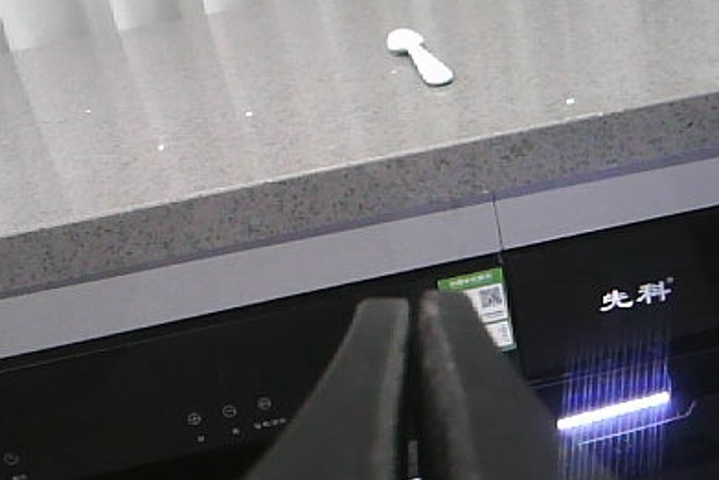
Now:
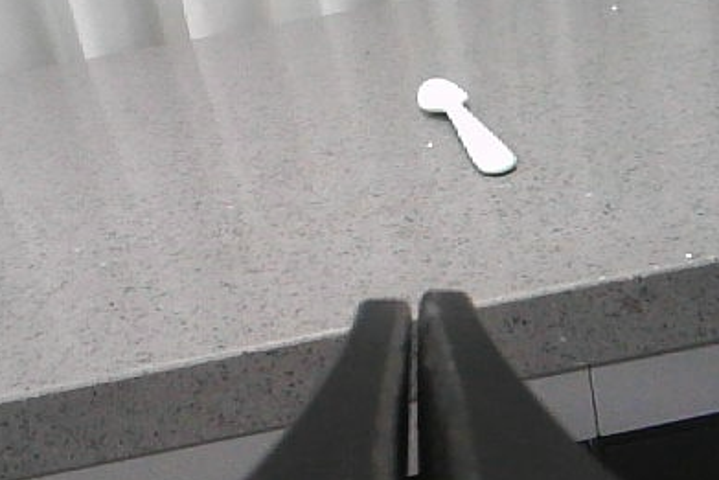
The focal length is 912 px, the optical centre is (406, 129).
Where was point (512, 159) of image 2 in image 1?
[451, 75]
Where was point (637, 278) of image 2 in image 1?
[519, 133]
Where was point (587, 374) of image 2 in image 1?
[493, 204]
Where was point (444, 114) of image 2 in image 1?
[406, 52]
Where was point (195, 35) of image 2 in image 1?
[210, 11]
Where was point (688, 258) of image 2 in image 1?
[554, 120]
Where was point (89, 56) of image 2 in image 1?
[120, 28]
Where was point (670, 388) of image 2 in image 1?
[547, 213]
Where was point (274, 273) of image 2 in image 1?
[282, 144]
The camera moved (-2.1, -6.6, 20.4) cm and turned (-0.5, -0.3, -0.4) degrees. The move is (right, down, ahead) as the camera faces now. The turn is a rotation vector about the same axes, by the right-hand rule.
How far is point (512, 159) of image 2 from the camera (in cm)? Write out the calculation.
Same point in image 1: (451, 75)
Lens distortion: small
Without the rotation = (451, 75) rotated by (0.5, 0.3, 0.4) degrees = (456, 67)
Parallax in y = 67 - 159 = -92 px
Pixels from centre = 67 - 129 = -62 px
Depth = (focal length · move down - pixels from centre · move ahead) / parallax = (912 · (-6.6) - (-62) · 20.4) / (-92) = (-6019.2 - (-1264.8)) / (-92) = -4754.4 / (-92) = 51.7 cm
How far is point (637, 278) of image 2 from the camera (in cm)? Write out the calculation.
Same point in image 1: (519, 133)
Lens distortion: small
Without the rotation = (519, 133) rotated by (0.5, 0.3, 0.4) degrees = (524, 126)
Parallax in y = 126 - 278 = -152 px
Pixels from centre = 126 - 129 = -3 px
Depth = (focal length · move down - pixels from centre · move ahead) / parallax = (912 · (-6.6) - (-3) · 20.4) / (-152) = (-6019.2 - (-61.2)) / (-152) = -5958 / (-152) = 39.2 cm
